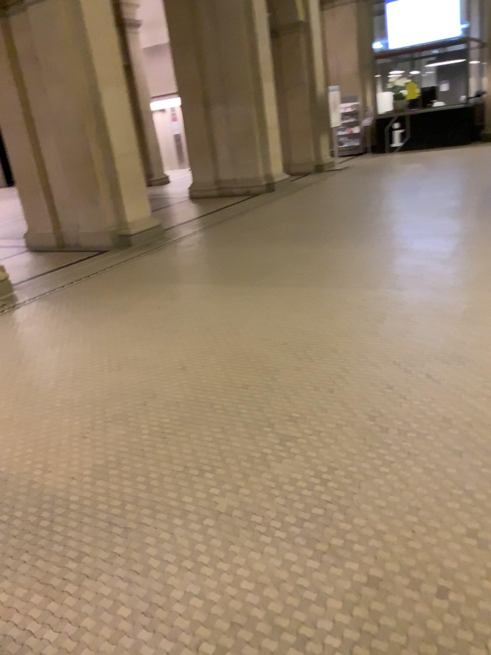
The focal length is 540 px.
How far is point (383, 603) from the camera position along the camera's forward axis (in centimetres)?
157

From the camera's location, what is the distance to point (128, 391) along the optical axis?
3111 mm

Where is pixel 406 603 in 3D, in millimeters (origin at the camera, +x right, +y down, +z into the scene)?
(469, 818, 1555)

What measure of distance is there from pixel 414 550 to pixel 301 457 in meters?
0.65

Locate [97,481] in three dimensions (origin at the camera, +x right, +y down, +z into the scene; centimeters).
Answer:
(-64, 69, 233)

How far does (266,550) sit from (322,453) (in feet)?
1.92

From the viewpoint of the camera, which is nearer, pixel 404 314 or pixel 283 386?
pixel 283 386

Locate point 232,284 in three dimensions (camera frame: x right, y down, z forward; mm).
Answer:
(-103, -323, 4797)

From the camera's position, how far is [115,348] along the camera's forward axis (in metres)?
3.78

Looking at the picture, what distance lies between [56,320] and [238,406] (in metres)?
2.43

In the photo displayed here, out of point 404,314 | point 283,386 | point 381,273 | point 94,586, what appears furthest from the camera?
point 381,273

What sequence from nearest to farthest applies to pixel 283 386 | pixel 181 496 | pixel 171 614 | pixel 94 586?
pixel 171 614, pixel 94 586, pixel 181 496, pixel 283 386

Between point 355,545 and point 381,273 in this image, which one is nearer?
point 355,545

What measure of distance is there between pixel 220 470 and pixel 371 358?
4.04 ft

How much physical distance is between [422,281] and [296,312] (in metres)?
1.06

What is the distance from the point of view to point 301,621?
5.10 ft

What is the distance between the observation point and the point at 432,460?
2148 millimetres

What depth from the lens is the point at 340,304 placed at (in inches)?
157

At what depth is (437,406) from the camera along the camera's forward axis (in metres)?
2.51

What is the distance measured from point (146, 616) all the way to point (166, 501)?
0.53 m

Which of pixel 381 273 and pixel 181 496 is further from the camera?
pixel 381 273

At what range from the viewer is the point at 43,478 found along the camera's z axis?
2.40m

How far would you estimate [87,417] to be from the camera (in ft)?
9.47
